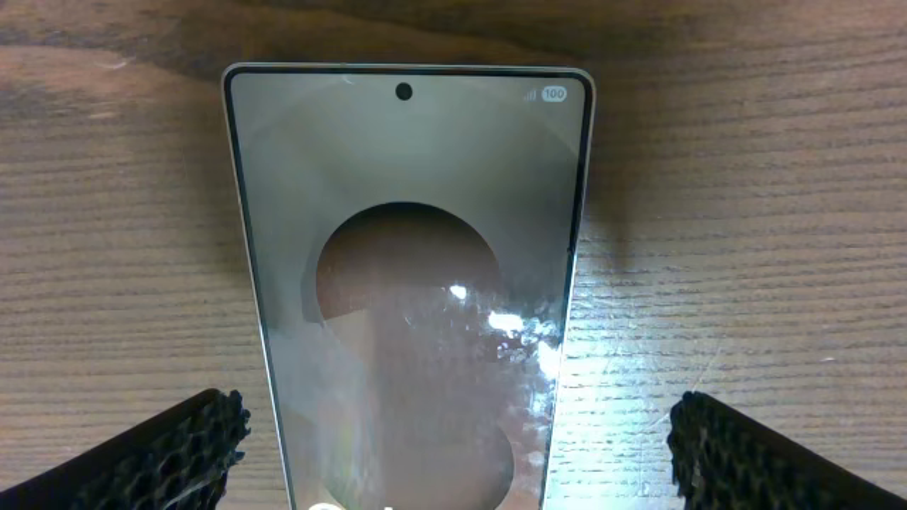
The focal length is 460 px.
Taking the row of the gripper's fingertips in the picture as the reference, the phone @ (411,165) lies above it.
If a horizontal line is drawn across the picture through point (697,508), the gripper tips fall above it.
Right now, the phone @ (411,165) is 2.2 inches from the gripper tips.
